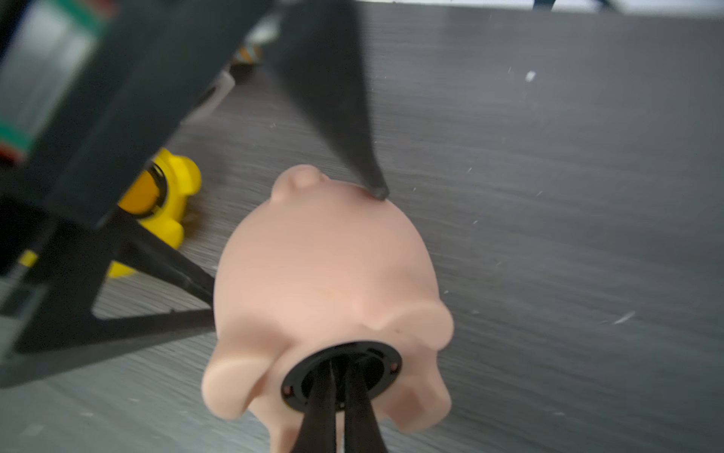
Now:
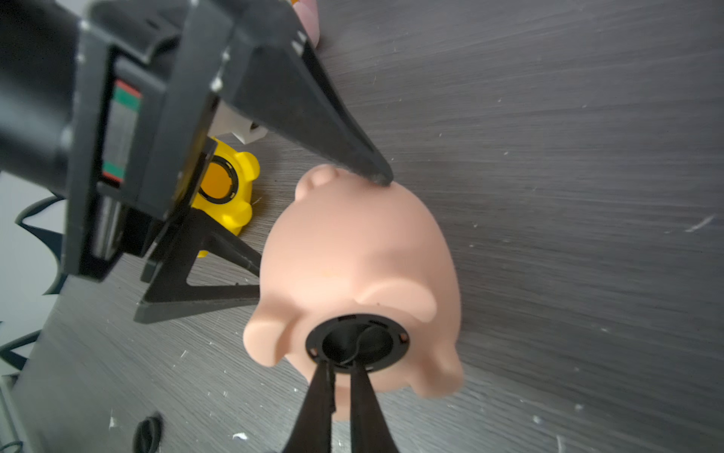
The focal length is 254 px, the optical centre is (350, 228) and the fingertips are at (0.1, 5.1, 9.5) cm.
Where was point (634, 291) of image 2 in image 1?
[582, 376]
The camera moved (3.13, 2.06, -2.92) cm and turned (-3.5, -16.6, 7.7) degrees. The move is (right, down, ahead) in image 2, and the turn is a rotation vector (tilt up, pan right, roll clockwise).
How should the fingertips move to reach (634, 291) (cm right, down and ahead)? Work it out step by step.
In image 1: (582, 376)
Lens distortion: small
Corrected for the turn = (582, 376) rotated by (3.5, 16.6, -7.7) degrees = (786, 364)
Parallax in x = 786 - 634 = 152 px
Pixels from centre = 786 - 350 = 436 px
Depth = (focal length * move right - pixels from centre * move ahead) / parallax = (254 * 3.13 - 436 * (-2.92)) / 152 = (795.02 - (-1273.12)) / 152 = 2068.14 / 152 = 13.6 cm
Right of the camera ≈ 15.3 cm
Down from the camera ≈ 3.1 cm
Offset = (right, down, depth) - fingertips = (15.3, 3.1, 13.6) - (0.1, 5.1, 9.5) = (15.2, -2.0, 4.1) cm
Between the fingers? no
